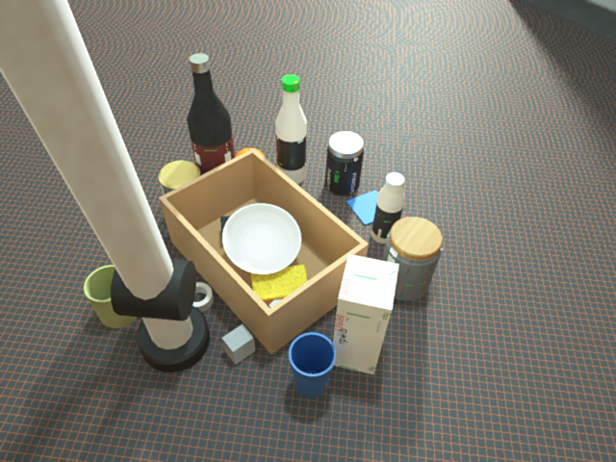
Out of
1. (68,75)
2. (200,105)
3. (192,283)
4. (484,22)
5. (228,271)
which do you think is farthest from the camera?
(484,22)

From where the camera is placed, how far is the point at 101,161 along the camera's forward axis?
1.465 ft

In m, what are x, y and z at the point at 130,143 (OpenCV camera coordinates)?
(-0.397, -0.195, 1.114)

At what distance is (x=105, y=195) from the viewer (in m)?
0.477

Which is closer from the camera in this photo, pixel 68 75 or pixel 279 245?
pixel 68 75

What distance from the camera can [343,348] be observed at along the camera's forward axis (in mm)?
733

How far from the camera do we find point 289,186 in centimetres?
87.8

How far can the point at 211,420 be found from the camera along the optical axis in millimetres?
723

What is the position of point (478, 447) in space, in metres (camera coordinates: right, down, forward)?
(0.242, 0.306, 0.706)

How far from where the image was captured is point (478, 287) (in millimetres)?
883

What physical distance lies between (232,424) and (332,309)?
0.246 m

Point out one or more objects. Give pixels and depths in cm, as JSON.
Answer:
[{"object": "cup", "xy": [312, 361], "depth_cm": 75.4}, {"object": "block", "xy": [239, 344], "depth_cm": 75.4}]

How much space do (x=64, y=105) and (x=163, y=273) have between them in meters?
0.279

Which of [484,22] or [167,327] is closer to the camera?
[167,327]

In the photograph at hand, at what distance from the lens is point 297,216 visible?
0.910 meters

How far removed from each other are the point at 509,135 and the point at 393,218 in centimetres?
46.4

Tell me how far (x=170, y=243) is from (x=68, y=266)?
0.181 m

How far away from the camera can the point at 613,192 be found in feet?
3.424
